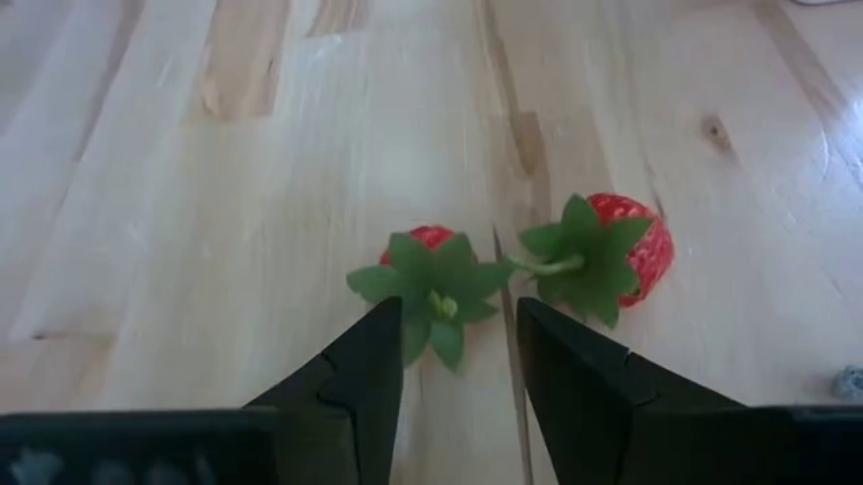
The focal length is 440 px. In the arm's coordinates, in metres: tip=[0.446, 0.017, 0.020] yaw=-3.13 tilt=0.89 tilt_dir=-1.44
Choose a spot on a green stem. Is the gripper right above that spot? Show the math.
Green stem: pixel (573, 263)
Going straight down, the gripper lands at: (477, 345)
Gap right in the picture ≈ 0.027 m
Gap up in the picture ≈ 0.013 m
Picture right, in the arm's axes = (cos(yaw), sin(yaw)) = (cos(-3.13), sin(-3.13)) = (-1.000, -0.012)
Picture up, in the arm's axes = (-sin(yaw), cos(yaw)) = (0.012, -1.000)
Move = gap right × picture right + gap up × picture up = 0.027 × (-1.000, -0.012) + 0.013 × (0.012, -1.000) = (-0.027, -0.013) m
Target = tip + move = (0.446, 0.017) + (-0.027, -0.013) = (0.419, 0.004) m
Distance to move = √((-0.027)² + (-0.013)²) = 0.030 m
Lined up (within 0.02 m)? 0.030 ≥ 0.02, so no
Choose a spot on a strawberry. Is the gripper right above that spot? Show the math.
Strawberry: pixel (651, 255)
Going straight down, the gripper lands at: (477, 345)
Gap right in the picture ≈ 0.046 m
Gap up in the picture ≈ 0.013 m
Picture right, in the arm's axes = (cos(yaw), sin(yaw)) = (cos(-3.13), sin(-3.13)) = (-1.000, -0.012)
Picture up, in the arm's axes = (-sin(yaw), cos(yaw)) = (0.012, -1.000)
Move = gap right × picture right + gap up × picture up = 0.046 × (-1.000, -0.012) + 0.013 × (0.012, -1.000) = (-0.046, -0.014) m
Target = tip + move = (0.446, 0.017) + (-0.046, -0.014) = (0.400, 0.003) m
Distance to move = √((-0.046)² + (-0.014)²) = 0.048 m
Lined up (within 0.02 m)? 0.048 ≥ 0.02, so no
